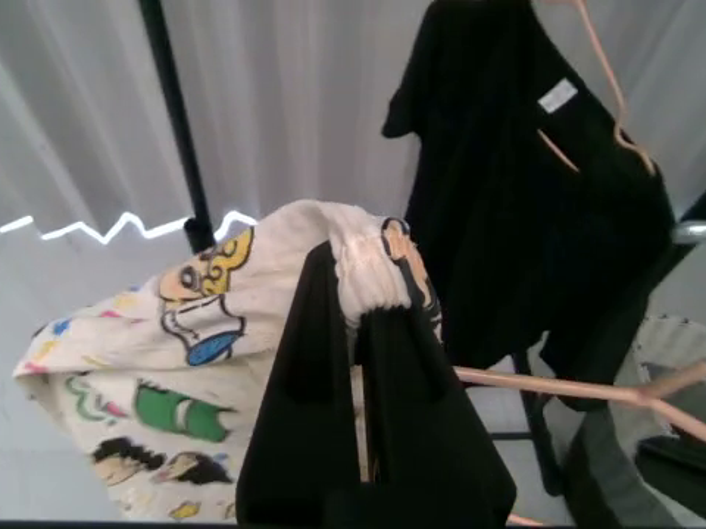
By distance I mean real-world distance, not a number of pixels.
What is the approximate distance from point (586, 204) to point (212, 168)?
1098 millimetres

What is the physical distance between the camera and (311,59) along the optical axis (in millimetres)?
1120

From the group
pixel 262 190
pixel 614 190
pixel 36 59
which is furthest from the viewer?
pixel 262 190

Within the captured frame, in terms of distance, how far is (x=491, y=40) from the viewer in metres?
0.551

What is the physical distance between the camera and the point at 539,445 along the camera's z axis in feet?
4.037

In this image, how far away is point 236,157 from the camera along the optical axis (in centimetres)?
137.1

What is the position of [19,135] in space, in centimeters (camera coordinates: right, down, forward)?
(-91.7, -35.6, 123.1)

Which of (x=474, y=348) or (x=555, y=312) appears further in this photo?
(x=474, y=348)

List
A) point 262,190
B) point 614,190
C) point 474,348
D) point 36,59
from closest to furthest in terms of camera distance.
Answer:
1. point 614,190
2. point 474,348
3. point 36,59
4. point 262,190

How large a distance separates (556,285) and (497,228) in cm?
10.5

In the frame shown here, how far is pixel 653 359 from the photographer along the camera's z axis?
108.4cm

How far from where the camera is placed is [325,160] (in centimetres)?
137.3

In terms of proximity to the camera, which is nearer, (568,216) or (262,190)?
(568,216)

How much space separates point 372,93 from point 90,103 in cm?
72.4

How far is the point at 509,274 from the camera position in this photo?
0.707 meters

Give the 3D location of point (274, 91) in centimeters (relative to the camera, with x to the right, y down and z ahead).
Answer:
(-20.0, -43.5, 119.7)

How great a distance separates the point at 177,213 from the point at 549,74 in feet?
4.125

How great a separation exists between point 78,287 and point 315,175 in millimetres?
802

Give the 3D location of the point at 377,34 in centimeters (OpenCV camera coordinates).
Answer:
(5.1, -51.1, 107.5)

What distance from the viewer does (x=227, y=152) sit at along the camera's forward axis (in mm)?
1357

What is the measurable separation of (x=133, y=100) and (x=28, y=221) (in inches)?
26.84

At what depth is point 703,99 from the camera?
4.144 ft

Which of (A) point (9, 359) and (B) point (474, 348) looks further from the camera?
(A) point (9, 359)
